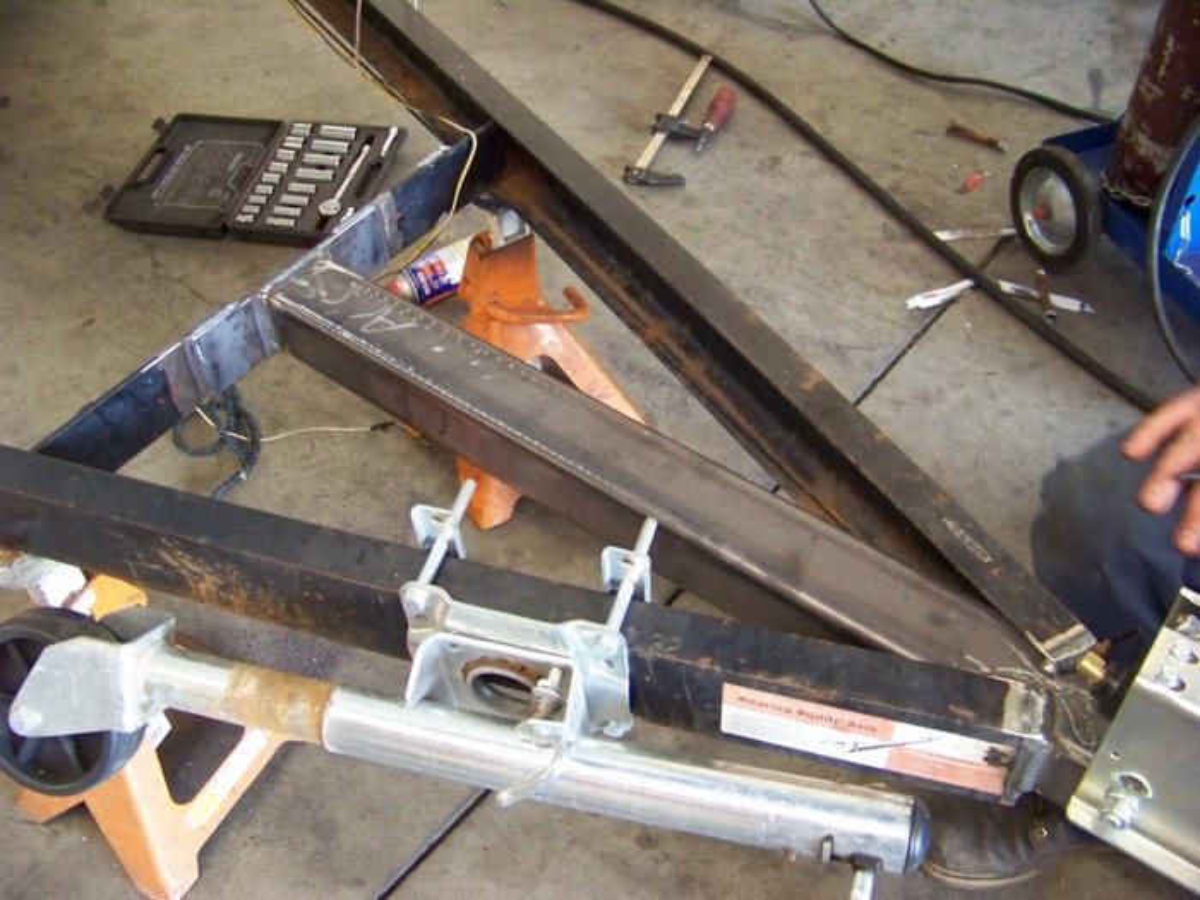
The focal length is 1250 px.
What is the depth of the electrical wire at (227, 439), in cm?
170.3
